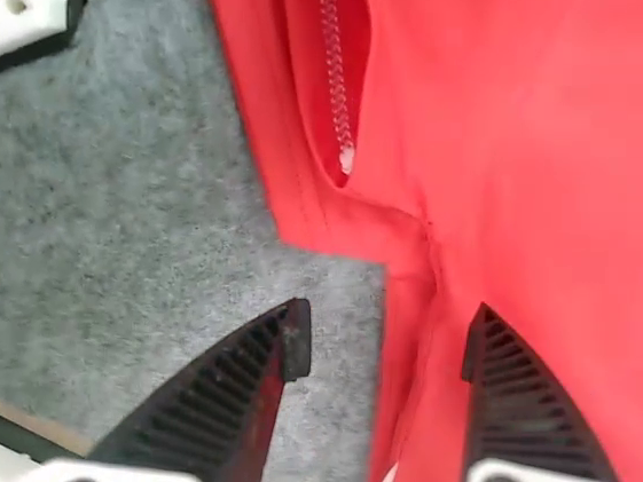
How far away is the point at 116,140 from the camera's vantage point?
0.16 m

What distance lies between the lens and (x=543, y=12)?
0.16 metres

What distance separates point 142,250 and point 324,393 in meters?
0.09

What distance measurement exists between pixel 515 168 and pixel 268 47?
0.314 ft

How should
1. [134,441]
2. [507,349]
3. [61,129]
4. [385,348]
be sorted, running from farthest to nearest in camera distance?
[385,348]
[61,129]
[507,349]
[134,441]

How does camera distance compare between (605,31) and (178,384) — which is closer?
(178,384)

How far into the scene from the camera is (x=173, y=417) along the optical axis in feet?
0.30

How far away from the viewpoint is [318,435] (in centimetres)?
21.8

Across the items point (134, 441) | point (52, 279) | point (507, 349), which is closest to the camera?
point (134, 441)

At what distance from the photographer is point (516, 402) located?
9.2 centimetres

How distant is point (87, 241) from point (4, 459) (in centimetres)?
9.7

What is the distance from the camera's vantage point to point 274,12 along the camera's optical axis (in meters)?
0.15

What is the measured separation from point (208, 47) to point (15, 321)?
113 millimetres

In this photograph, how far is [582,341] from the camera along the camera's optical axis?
21.0cm

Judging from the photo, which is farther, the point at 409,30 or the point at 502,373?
the point at 409,30

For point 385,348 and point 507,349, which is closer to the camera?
point 507,349

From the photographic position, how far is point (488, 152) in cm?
18.0

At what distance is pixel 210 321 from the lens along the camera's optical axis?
7.67 inches

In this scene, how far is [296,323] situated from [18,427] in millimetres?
142

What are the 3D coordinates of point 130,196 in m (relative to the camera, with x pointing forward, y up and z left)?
(0.168, 0.014, 0.061)

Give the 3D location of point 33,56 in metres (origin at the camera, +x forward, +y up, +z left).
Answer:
(0.153, 0.054, 0.083)

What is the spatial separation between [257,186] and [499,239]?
9.2 centimetres

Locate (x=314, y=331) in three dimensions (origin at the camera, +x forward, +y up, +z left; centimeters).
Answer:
(20.1, -3.5, 0.3)
